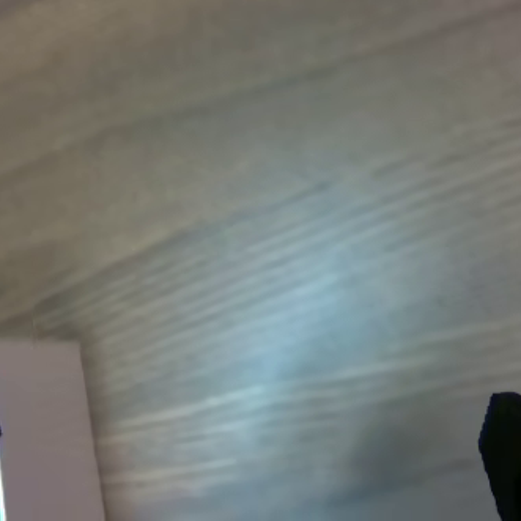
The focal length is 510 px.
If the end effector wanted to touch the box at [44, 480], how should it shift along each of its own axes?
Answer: Left 10.5 cm, down 17.1 cm and forward 12.8 cm
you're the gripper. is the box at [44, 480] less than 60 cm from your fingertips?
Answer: Yes
